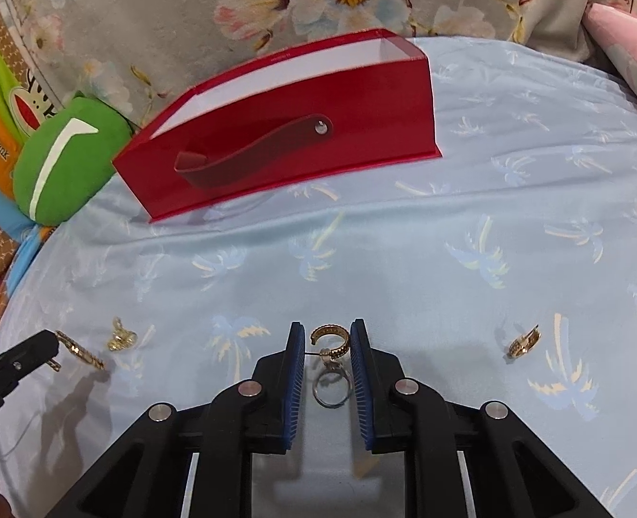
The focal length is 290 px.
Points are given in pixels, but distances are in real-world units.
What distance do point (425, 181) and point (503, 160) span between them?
0.079m

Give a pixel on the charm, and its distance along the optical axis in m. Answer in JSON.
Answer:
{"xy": [121, 335], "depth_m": 0.199}

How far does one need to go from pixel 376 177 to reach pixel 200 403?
211mm

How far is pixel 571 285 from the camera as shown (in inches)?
4.80

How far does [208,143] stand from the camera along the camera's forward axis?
0.239 m

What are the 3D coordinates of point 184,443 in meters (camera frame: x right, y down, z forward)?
(-0.036, 0.049, 0.061)

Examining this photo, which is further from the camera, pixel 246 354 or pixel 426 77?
pixel 426 77

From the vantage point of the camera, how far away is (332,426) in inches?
4.74

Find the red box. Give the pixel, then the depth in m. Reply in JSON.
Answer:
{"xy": [278, 147], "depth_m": 0.228}

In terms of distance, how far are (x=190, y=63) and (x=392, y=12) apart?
0.423 meters

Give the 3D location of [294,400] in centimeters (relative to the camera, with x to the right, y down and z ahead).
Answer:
(-0.7, 4.2, 8.0)

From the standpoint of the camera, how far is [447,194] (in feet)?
0.639

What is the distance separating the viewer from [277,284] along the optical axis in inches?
7.41

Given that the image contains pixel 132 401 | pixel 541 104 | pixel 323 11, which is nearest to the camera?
pixel 132 401

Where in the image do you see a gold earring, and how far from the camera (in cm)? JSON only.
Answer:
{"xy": [523, 341], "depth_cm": 11.1}

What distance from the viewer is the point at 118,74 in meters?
0.463

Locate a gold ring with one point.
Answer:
(332, 341)

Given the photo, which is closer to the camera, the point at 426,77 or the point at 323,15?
the point at 426,77

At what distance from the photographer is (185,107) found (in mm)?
387

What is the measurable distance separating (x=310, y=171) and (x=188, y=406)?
0.703 feet

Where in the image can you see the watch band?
(81, 355)

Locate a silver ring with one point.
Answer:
[332,392]

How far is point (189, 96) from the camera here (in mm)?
399
